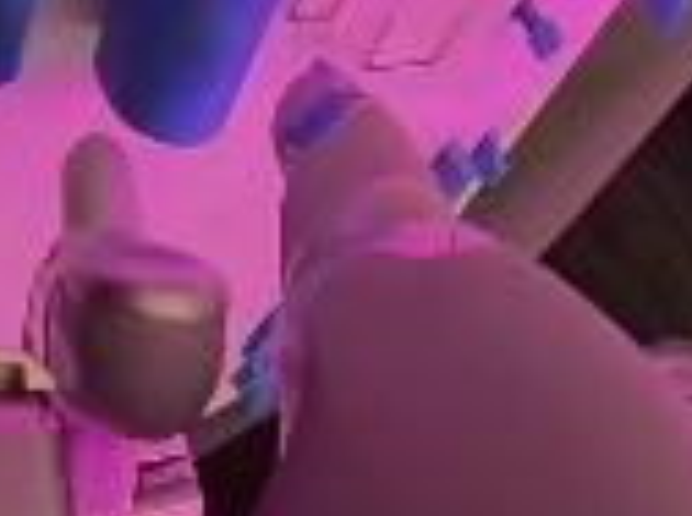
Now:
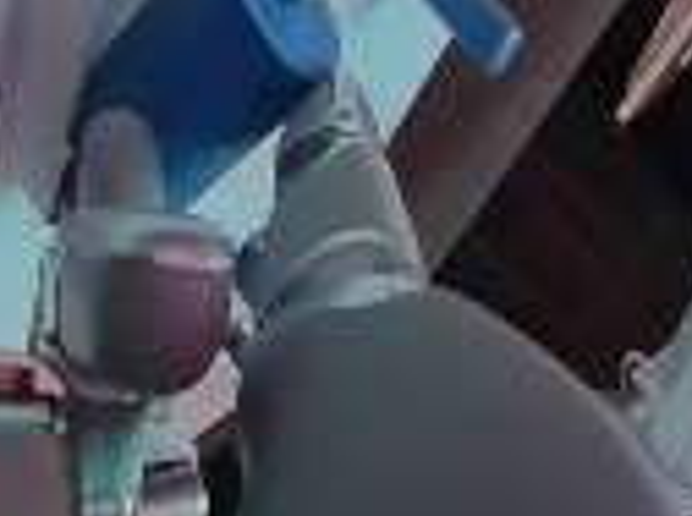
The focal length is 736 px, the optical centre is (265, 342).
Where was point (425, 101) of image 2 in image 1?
[585, 64]
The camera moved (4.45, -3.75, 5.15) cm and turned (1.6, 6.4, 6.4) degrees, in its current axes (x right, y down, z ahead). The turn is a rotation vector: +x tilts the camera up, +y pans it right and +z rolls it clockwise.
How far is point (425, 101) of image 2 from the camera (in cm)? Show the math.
Same point in image 1: (585, 64)
Lens distortion: too large to triangulate
Depth ≈ 36.8 cm
